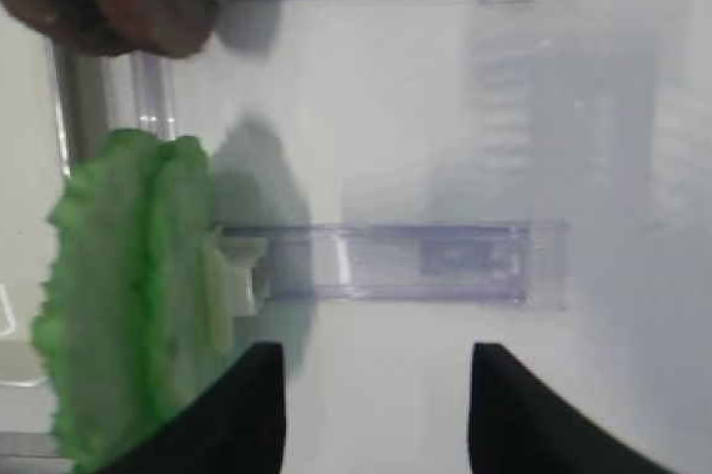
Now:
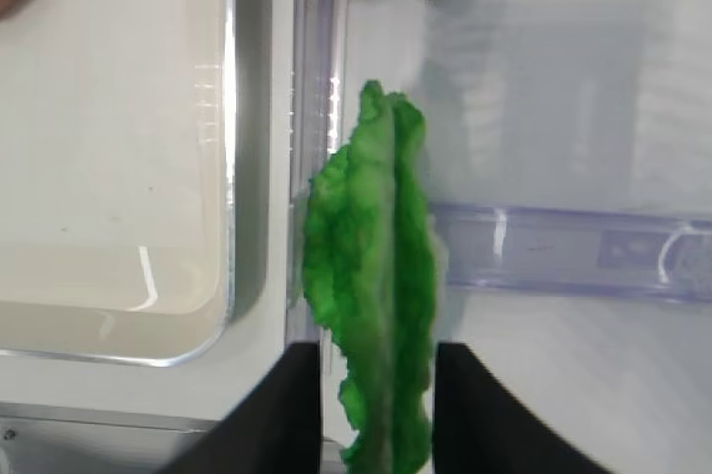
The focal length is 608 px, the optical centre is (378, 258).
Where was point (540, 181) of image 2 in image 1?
[357, 203]
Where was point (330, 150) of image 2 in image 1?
hidden
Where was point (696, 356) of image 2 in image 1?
[519, 349]
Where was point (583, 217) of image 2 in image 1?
[400, 232]
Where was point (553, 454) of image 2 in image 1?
on the gripper
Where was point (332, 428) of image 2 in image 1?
hidden
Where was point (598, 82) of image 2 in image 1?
[393, 116]
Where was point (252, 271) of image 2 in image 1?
hidden
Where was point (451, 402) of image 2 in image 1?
on the gripper
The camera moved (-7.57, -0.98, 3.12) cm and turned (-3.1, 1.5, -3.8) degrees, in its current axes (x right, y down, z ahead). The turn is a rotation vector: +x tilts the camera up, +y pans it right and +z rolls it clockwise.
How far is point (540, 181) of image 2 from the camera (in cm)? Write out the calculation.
Match in image 1: (357, 203)
Lens distortion: small
With the camera's turn undone = (357, 203) rotated by (3.1, -1.5, 3.8) degrees = (346, 168)
Parallax in x = 346 − 540 = -194 px
Pixels from centre = 346 − 378 = -32 px
Depth = (focal length × move right − pixels from centre × move ahead) / parallax = (608 × (-7.57) − (-32) × 3.12) / (-194) = (-4602.56 − (-99.84)) / (-194) = -4502.72 / (-194) = 23.2 cm
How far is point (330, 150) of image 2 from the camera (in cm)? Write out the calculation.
Match in image 1: hidden, so can't triangulate
Depth by eye ≈ 23.3 cm
